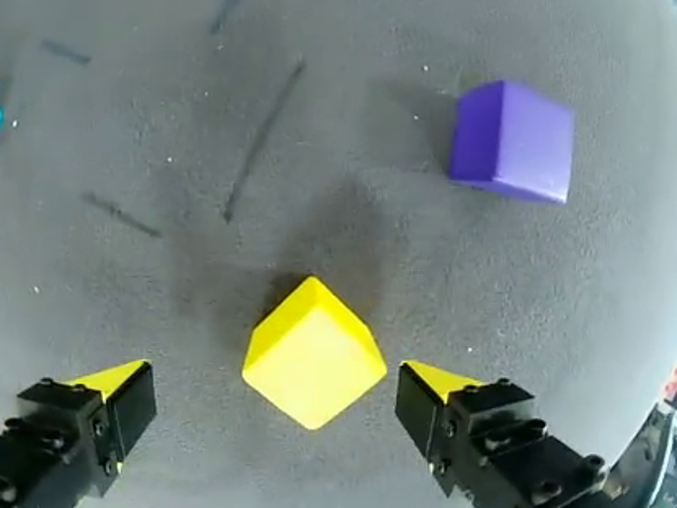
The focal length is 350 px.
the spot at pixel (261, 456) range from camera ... 5 inches
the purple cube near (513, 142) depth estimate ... 3 inches
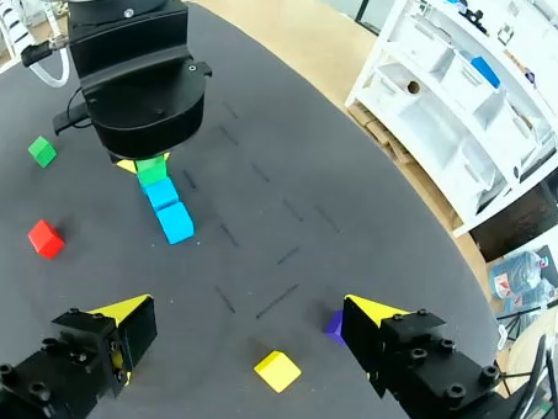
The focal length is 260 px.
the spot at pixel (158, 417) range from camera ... 7 inches
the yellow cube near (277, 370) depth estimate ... 8 inches
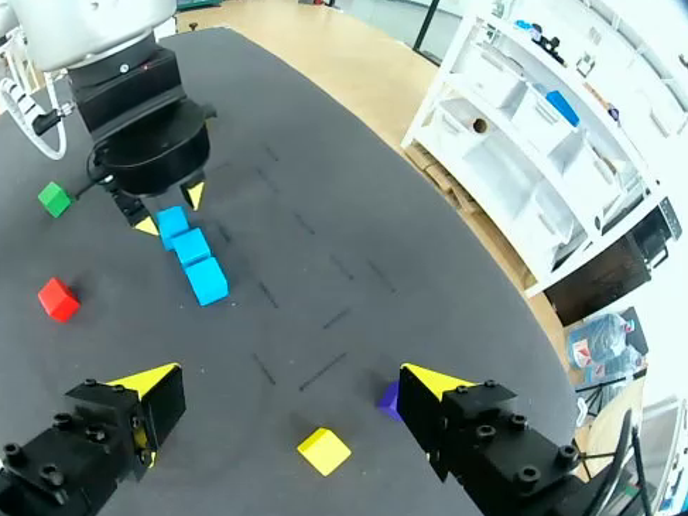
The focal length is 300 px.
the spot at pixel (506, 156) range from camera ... 63 inches
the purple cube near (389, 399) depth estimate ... 10 inches
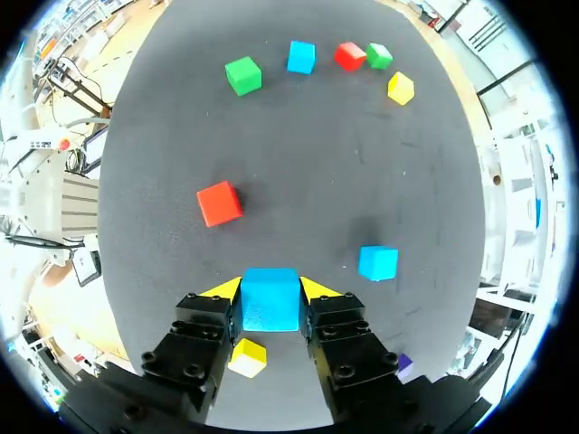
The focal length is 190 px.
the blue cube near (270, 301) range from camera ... 3 inches
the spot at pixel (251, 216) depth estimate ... 7 inches
